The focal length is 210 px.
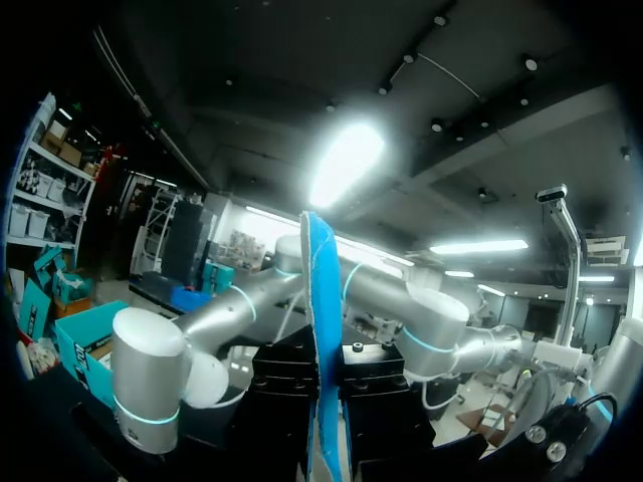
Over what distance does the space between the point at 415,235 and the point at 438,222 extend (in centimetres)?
129.8

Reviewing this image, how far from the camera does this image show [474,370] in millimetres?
384

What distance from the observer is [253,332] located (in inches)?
51.81

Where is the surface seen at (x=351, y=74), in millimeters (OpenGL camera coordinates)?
(245, 1838, -1694)

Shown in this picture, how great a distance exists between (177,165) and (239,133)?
98.00 inches

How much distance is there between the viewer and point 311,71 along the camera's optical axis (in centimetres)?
176.2

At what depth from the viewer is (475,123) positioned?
4.948 feet

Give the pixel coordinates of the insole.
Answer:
[323,332]

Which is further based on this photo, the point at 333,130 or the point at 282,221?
the point at 282,221

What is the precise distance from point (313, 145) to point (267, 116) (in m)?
0.908

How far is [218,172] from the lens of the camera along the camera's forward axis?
4.956m

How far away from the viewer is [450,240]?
474.9 centimetres

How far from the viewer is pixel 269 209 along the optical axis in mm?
5843

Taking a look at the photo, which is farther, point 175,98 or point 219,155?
point 219,155

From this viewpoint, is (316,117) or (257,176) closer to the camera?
(316,117)

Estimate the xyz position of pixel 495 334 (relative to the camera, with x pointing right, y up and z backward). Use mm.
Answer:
(456, -237, -406)

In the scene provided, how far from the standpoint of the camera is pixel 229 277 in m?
2.029

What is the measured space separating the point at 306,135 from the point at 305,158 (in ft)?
2.921
